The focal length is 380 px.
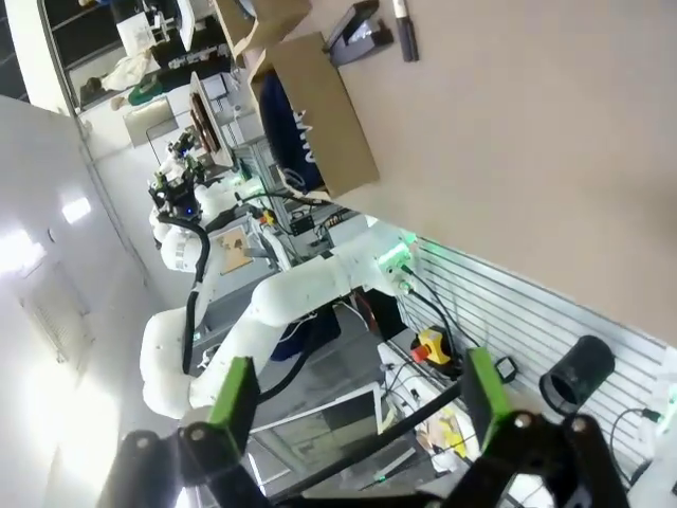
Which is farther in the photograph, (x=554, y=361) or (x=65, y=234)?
(x=65, y=234)

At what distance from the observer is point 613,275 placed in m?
0.263

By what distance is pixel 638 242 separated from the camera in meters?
0.227

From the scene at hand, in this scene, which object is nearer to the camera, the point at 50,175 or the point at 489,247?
the point at 489,247

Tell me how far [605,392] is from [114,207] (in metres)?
5.682

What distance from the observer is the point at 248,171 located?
7.961 feet

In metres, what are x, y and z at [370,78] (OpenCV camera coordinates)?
(0.040, -0.233, 0.451)

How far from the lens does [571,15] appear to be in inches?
7.32

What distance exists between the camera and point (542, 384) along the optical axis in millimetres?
487

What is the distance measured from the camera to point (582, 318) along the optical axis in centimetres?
48.9

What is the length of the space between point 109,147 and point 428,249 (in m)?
5.226

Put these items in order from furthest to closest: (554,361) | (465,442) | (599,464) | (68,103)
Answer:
1. (68,103)
2. (465,442)
3. (554,361)
4. (599,464)

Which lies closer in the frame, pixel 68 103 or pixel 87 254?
pixel 87 254

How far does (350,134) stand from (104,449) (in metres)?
2.912

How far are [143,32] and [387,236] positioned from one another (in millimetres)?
4481

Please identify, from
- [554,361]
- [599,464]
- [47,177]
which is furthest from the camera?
[47,177]

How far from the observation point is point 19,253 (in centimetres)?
227.9

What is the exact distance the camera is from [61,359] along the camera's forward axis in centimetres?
231.3

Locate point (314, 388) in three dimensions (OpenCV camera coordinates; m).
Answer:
(-0.261, 1.351, 3.873)

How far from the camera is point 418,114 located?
407 mm

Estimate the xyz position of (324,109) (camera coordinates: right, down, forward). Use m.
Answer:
(-0.022, -0.215, 0.515)

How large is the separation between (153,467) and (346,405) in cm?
94.0

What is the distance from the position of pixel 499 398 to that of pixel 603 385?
54.9cm
